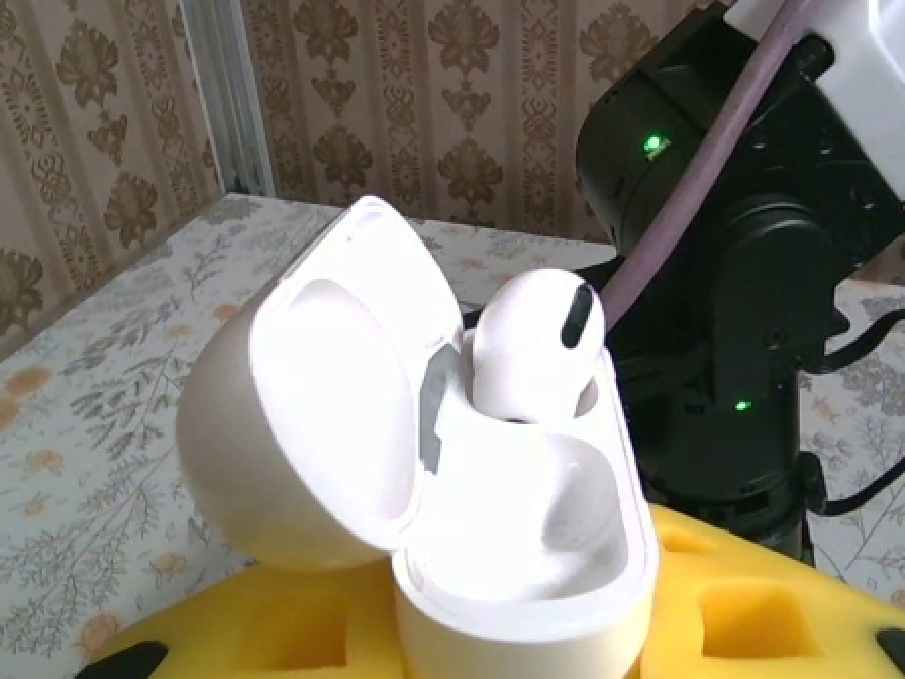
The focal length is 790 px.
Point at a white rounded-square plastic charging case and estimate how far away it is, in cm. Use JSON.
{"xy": [338, 447], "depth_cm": 5.7}
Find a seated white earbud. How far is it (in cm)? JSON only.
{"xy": [540, 332], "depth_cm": 8.5}
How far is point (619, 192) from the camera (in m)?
0.21
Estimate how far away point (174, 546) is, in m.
0.43
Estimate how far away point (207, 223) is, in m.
0.75
